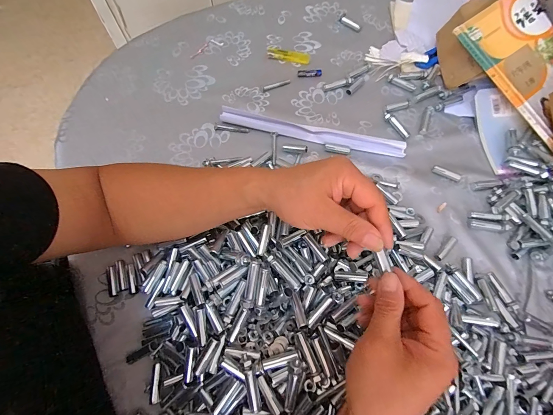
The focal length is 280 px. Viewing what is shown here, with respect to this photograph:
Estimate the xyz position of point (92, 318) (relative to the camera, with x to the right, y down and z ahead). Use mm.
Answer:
(-232, 139, 352)

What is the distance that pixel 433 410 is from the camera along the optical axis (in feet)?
0.887

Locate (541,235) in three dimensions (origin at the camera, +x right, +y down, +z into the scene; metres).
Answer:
(0.354, 0.038, 0.374)

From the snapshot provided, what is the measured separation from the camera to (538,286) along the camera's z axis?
37.2cm

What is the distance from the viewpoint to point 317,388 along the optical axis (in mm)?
293

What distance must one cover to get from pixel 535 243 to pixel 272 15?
0.588 meters

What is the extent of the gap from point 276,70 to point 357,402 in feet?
1.606

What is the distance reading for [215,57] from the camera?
1.687 ft

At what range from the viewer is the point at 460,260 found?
38.4cm

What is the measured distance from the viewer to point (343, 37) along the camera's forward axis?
0.537 metres

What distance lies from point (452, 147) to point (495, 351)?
294mm

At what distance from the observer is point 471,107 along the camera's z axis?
474 mm

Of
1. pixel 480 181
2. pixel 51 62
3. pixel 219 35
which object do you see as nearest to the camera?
pixel 480 181

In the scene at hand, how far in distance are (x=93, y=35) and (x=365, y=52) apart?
1623 mm

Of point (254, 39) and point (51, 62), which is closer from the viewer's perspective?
point (254, 39)

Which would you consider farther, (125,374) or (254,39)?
(254,39)

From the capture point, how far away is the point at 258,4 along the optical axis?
0.568m

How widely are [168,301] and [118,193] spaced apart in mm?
137

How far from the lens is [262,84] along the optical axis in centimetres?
48.7

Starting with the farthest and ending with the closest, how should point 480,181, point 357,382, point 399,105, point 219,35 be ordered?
point 219,35 > point 399,105 > point 480,181 > point 357,382

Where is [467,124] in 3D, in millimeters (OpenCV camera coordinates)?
(320, -139, 468)

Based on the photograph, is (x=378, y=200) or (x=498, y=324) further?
(x=498, y=324)

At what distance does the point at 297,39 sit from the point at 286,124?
0.667 feet
